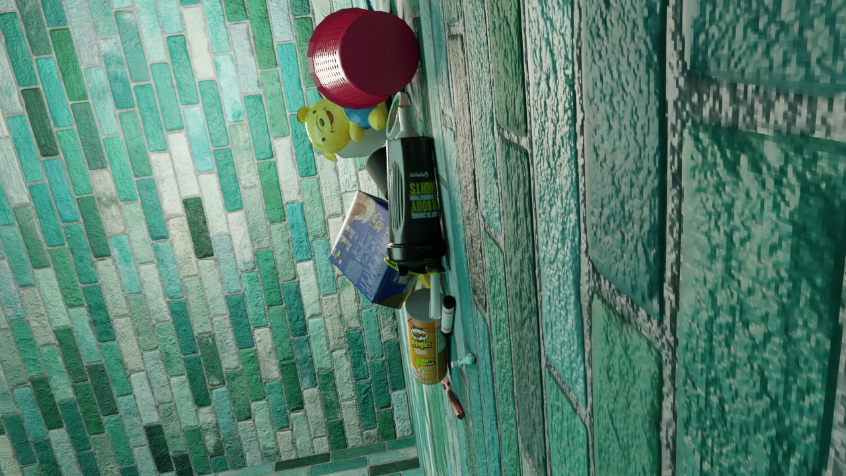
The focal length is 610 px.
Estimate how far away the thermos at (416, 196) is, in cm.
98.0
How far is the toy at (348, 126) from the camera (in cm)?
134.8
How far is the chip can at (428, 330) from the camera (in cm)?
115.3
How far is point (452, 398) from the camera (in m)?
1.159
